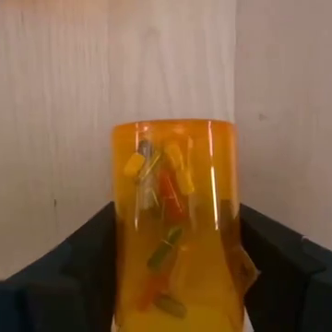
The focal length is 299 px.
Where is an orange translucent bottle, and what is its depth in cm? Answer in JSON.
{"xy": [173, 212], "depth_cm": 8.1}
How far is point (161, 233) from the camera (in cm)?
8.1
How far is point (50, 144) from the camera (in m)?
0.11
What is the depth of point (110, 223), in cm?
8.5
